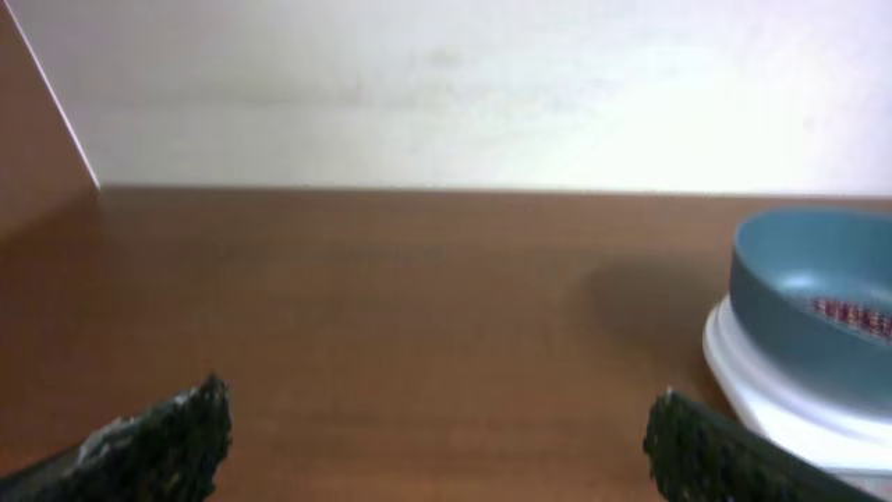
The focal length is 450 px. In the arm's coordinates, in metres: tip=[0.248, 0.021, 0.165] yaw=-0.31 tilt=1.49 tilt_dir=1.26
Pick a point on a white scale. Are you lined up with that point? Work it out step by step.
White scale: pixel (838, 437)
Going straight down, the gripper lands: below the image
Error right in the image ≈ 0.229 m
Error up in the image ≈ 0.107 m
Image right, in the arm's axes = (cos(yaw), sin(yaw)) = (cos(-0.31), sin(-0.31)) = (0.952, -0.305)
Image up, in the arm's axes = (-sin(yaw), cos(yaw)) = (0.305, 0.952)
Move = error right * image right + error up * image up = 0.229 * (0.952, -0.305) + 0.107 * (0.305, 0.952) = (0.251, 0.032) m
Goal = tip + move = (0.248, 0.021) + (0.251, 0.032) = (0.499, 0.053) m
Distance to move = sqrt(0.251^2 + 0.032^2) = 0.253 m
Lined up (within 0.02 m)? 0.253 >= 0.02, so no
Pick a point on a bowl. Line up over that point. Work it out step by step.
Bowl: pixel (813, 253)
Going straight down, the gripper lands: below the image
Error right in the image ≈ 0.282 m
Error up in the image ≈ 0.233 m
Image right, in the arm's axes = (cos(yaw), sin(yaw)) = (cos(-0.31), sin(-0.31)) = (0.952, -0.305)
Image up, in the arm's axes = (-sin(yaw), cos(yaw)) = (0.305, 0.952)
Move = error right * image right + error up * image up = 0.282 * (0.952, -0.305) + 0.233 * (0.305, 0.952) = (0.340, 0.136) m
Goal = tip + move = (0.248, 0.021) + (0.340, 0.136) = (0.588, 0.157) m
Distance to move = sqrt(0.340^2 + 0.136^2) = 0.366 m
Lined up already (within 0.02 m)? 0.366 >= 0.02, so no
